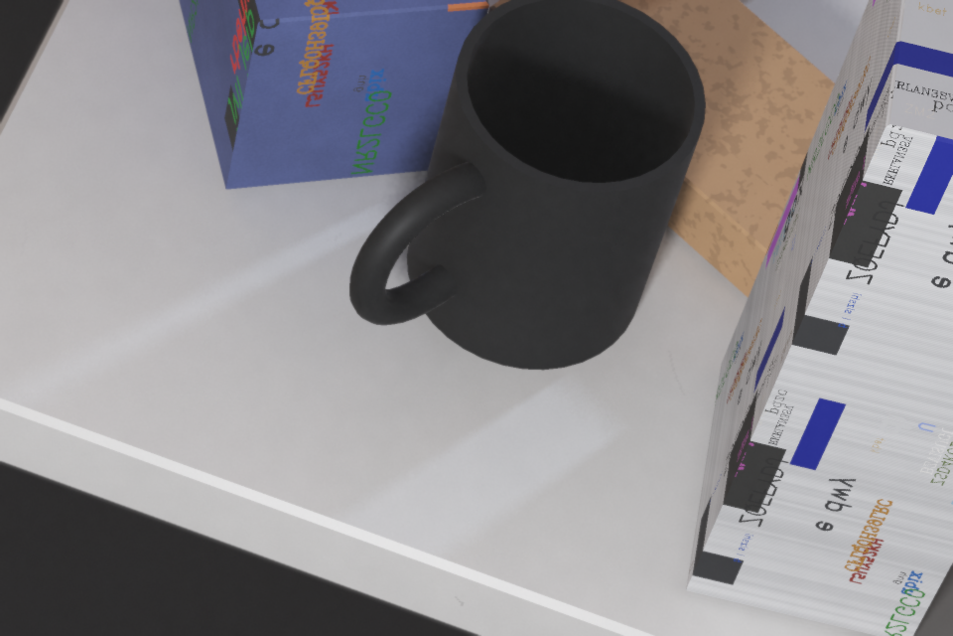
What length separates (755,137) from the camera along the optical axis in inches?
41.46

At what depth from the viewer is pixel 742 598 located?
0.987 metres

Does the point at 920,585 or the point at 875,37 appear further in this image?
the point at 920,585

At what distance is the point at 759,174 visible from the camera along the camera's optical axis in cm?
104.6

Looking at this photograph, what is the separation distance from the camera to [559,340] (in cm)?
101.2

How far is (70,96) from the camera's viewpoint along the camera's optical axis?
1.050 m

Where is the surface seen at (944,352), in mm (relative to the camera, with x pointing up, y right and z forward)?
(-8, 114, 884)

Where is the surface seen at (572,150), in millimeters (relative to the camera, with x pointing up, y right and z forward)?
(48, 28, 1044)

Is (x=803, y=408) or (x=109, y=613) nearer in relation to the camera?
(x=803, y=408)

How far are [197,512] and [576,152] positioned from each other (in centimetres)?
15.3

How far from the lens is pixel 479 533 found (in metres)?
0.989

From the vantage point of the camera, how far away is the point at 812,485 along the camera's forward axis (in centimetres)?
93.8

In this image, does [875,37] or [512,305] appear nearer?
[875,37]

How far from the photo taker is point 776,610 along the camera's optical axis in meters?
0.989

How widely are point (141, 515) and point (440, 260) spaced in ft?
2.614

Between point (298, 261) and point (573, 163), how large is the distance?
0.280ft
